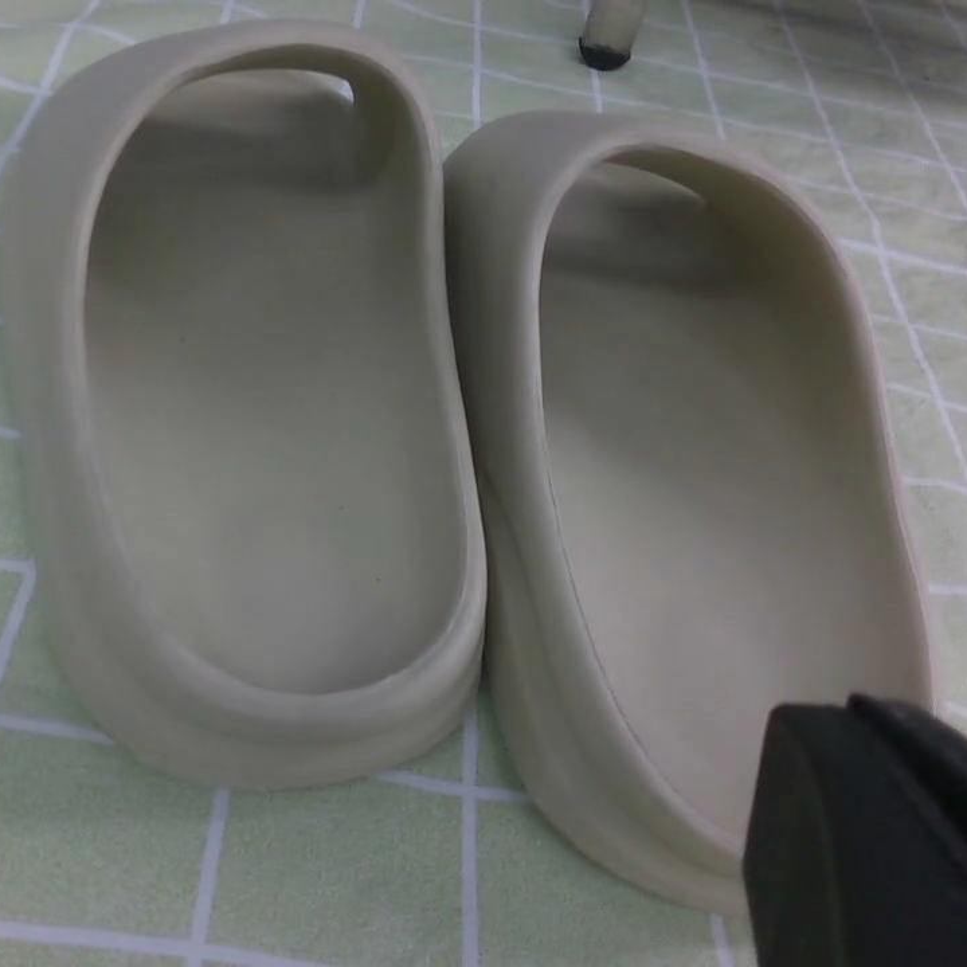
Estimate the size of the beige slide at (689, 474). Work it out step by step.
Actual span ≈ 16.8 cm
Edge pixels: (654, 123), (733, 912)
Span in pixels = √((733 − 654)² + (912 − 123)²) = 793 px
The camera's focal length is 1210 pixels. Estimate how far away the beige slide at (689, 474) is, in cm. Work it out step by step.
Depth = focal length × actual span / span in pixels = 1210 × 16.8 / 793 = 25.6 cm
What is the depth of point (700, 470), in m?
0.294
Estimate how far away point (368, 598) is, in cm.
24.3
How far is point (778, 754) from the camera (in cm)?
11.2
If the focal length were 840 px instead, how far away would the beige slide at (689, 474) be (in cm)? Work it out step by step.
Depth = focal length × actual span / span in pixels = 840 × 16.8 / 793 = 17.8 cm
